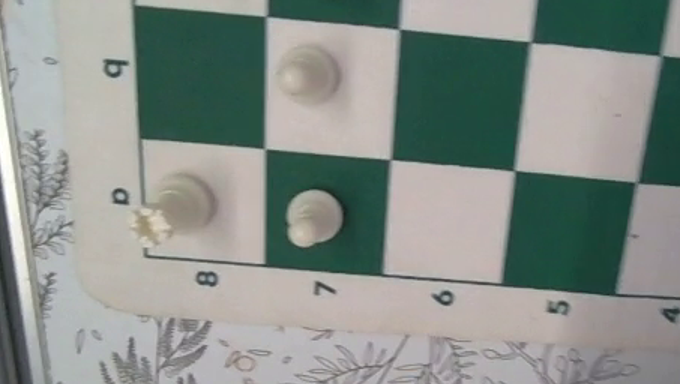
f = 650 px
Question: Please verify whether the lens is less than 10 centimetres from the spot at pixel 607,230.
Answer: No

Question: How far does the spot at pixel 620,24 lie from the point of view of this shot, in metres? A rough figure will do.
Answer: Roughly 0.17 metres.

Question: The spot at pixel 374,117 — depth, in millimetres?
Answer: Maybe 190 millimetres.

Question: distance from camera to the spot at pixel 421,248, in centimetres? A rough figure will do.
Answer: It's 20 centimetres away.

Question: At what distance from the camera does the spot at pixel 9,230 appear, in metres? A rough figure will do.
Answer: About 0.22 metres.

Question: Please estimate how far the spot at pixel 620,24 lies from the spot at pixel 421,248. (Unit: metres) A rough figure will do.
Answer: They're about 0.09 metres apart.

